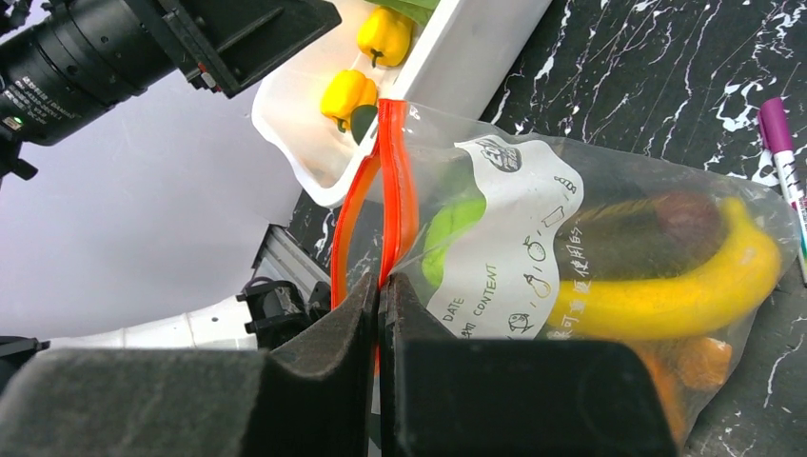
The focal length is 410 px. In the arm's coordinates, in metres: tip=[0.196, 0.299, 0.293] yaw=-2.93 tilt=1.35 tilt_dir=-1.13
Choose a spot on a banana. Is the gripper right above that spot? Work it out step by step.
Banana: pixel (687, 305)
Where the gripper would land: (628, 339)
Offset right in the picture ≈ 0.064 m
Offset up in the picture ≈ 0.005 m
Picture right, in the arm's axes = (cos(yaw), sin(yaw)) = (cos(-2.93), sin(-2.93)) = (-0.978, -0.210)
Picture up, in the arm's axes = (-sin(yaw), cos(yaw)) = (0.210, -0.978)
Move = offset right · picture right + offset up · picture up = 0.064 · (-0.978, -0.210) + 0.005 · (0.210, -0.978) = (-0.062, -0.018) m
Target = tip + move = (0.196, 0.299) + (-0.062, -0.018) = (0.134, 0.281) m
Length of the move = √((-0.062)² + (-0.018)²) = 0.065 m
Lined up (within 0.02 m)? 0.065 ≥ 0.02, so no
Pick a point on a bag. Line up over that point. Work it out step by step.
Bag: pixel (561, 238)
Where the gripper would land: (628, 339)
Offset right in the picture ≈ 0.038 m, ignoring height (the point only appears left of the landing spot because of the viewpoint)
Offset up in the picture ≈ 0.026 m
Picture right, in the arm's axes = (cos(yaw), sin(yaw)) = (cos(-2.93), sin(-2.93)) = (-0.978, -0.210)
Picture up, in the arm's axes = (-sin(yaw), cos(yaw)) = (0.210, -0.978)
Move = offset right · picture right + offset up · picture up = 0.038 · (-0.978, -0.210) + 0.026 · (0.210, -0.978) = (-0.032, -0.033) m
Target = tip + move = (0.196, 0.299) + (-0.032, -0.033) = (0.164, 0.266) m
Length of the move = √((-0.032)² + (-0.033)²) = 0.046 m
Lined up already (within 0.02 m)? 0.046 ≥ 0.02, so no
